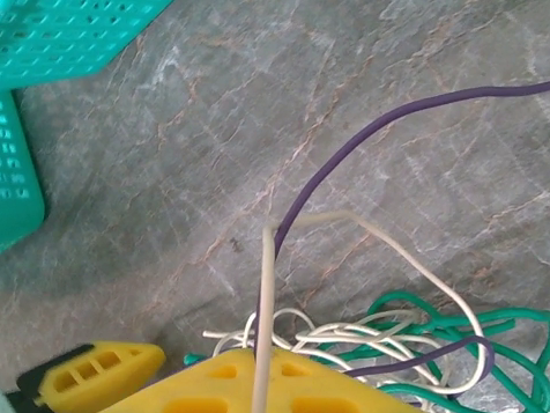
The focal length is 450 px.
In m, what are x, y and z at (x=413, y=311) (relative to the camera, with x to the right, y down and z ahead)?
(0.055, 0.042, 0.183)

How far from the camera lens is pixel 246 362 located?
0.083 meters

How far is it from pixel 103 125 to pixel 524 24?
21.9 centimetres

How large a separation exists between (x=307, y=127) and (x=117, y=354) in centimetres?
15.3

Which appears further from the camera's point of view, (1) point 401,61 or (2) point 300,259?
(2) point 300,259

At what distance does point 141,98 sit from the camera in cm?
24.8

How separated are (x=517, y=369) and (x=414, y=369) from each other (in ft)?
0.120

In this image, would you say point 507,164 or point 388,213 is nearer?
point 507,164

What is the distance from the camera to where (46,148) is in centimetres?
29.6

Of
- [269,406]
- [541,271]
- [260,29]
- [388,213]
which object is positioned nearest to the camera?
[269,406]

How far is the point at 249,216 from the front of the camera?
21.9 cm

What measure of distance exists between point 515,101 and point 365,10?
6.7 cm

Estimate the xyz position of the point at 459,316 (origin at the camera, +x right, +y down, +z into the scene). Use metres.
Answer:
(0.069, 0.041, 0.172)

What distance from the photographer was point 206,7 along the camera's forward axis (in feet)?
0.721

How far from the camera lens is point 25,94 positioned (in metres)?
0.303

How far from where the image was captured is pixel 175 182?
241 millimetres

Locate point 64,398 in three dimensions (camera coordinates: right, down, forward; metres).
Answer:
(-0.097, 0.088, 0.204)

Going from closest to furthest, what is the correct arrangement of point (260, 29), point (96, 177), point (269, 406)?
point (269, 406) < point (260, 29) < point (96, 177)

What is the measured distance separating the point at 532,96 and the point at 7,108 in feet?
0.995

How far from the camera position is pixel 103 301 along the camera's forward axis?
0.281 metres

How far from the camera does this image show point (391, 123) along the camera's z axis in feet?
0.590

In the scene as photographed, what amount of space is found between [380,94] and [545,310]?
3.88 inches

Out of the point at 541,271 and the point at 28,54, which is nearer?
the point at 541,271
